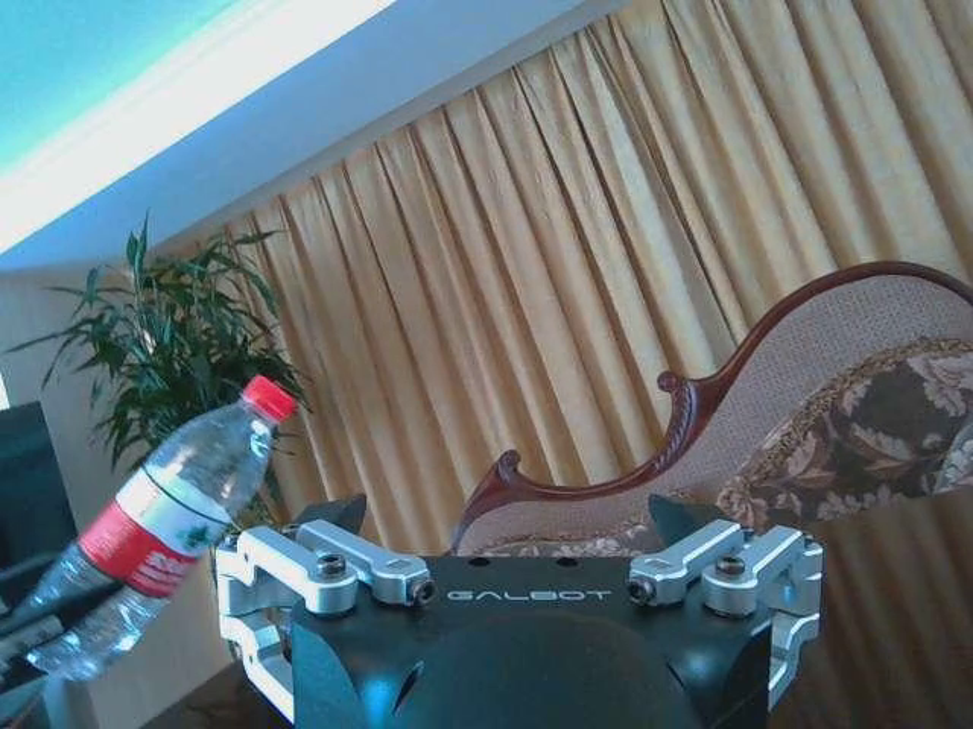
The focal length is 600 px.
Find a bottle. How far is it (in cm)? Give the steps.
Location: (154, 526)
Edges: (108, 506), (185, 575)
Apparent size = sqrt((185 - 108)**2 + (575 - 506)**2) = 103 px
Real size ~ 6.2 cm
Distance = focal length * real size / apparent size = 600 * 6.2 / 103 = 36.1 cm
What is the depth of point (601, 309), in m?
2.313
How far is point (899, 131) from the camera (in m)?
1.991
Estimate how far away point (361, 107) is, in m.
2.234
